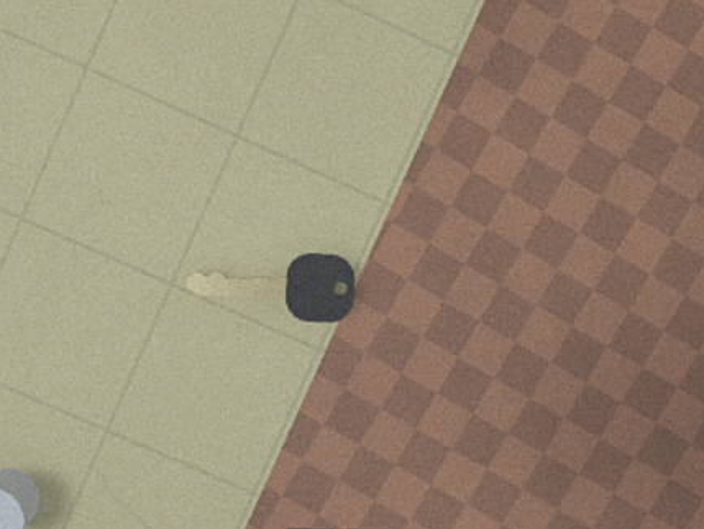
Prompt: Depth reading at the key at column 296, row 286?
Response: Around 10.3 inches

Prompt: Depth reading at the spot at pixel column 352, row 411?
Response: Around 10.6 inches

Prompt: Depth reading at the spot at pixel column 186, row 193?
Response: Around 10.2 inches

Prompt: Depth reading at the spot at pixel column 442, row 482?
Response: Around 10.8 inches

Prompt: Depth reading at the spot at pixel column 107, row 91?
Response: Around 10.0 inches

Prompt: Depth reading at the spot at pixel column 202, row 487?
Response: Around 10.5 inches

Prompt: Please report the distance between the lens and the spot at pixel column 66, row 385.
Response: Around 10.2 inches

